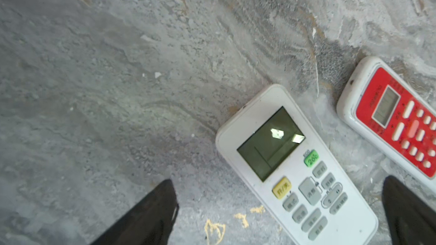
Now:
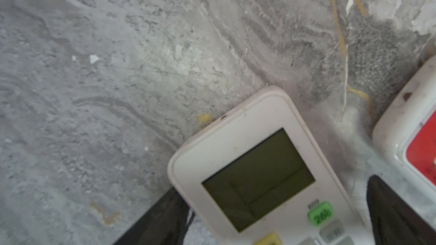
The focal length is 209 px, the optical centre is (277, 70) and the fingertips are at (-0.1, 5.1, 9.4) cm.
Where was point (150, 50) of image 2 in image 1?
[196, 66]
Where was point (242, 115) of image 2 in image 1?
[258, 101]
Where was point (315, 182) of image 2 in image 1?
[305, 138]
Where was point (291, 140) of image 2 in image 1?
[288, 113]
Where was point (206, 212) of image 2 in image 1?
[241, 170]
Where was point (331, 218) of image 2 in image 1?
[318, 160]
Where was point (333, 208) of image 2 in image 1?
[318, 153]
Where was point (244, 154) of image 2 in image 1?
[261, 126]
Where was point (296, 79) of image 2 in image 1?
[288, 78]
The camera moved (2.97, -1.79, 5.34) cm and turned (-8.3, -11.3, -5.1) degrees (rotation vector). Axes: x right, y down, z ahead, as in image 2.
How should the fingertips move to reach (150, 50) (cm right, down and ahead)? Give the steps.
In image 1: (196, 66)
Lens distortion: small
Corrected for the turn = (196, 66) rotated by (8.3, 11.3, 5.1) degrees = (242, 31)
Parallax in x = 242 - 150 = 92 px
Pixels from centre = 242 - 277 = -35 px
Depth = (focal length × move right - pixels from centre × move ahead) / parallax = (209 × 2.97 - (-35) × 5.34) / 92 = (620.73 - (-186.9)) / 92 = 807.63 / 92 = 8.8 cm
Right of the camera = (x - centre x) × depth / focal length = (150 - 277) × 8.8 / 209 = -5.3 cm
Down from the camera = (y - centre y) × depth / focal length = (50 - 70) × 8.8 / 209 = -0.8 cm
From the fingertips = (right, down, depth) - fingertips = (-5.3, -0.8, 8.8) - (-0.1, 5.1, 9.4) = (-5.2, -5.9, -0.6) cm
Between the fingers? no
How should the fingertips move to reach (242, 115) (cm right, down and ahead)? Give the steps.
In image 1: (258, 101)
Lens distortion: small
Corrected for the turn = (258, 101) rotated by (8.3, 11.3, 5.1) degrees = (298, 70)
Parallax in x = 298 - 242 = 56 px
Pixels from centre = 298 - 277 = 21 px
Depth = (focal length × move right - pixels from centre × move ahead) / parallax = (209 × 2.97 - 21 × 5.34) / 56 = (620.73 - 112.14) / 56 = 508.59 / 56 = 9.1 cm
Right of the camera = (x - centre x) × depth / focal length = (242 - 277) × 9.1 / 209 = -1.5 cm
Down from the camera = (y - centre y) × depth / focal length = (115 - 70) × 9.1 / 209 = 2.0 cm
From the fingertips = (right, down, depth) - fingertips = (-1.5, 2.0, 9.1) - (-0.1, 5.1, 9.4) = (-1.4, -3.1, -0.3) cm
Between the fingers? no
